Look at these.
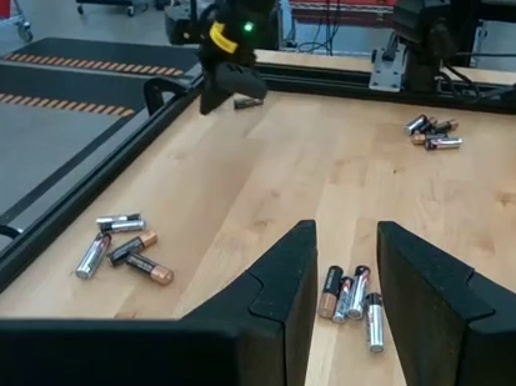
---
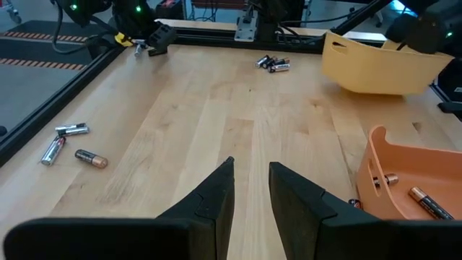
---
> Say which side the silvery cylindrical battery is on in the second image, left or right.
left
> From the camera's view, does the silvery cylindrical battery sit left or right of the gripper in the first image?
left
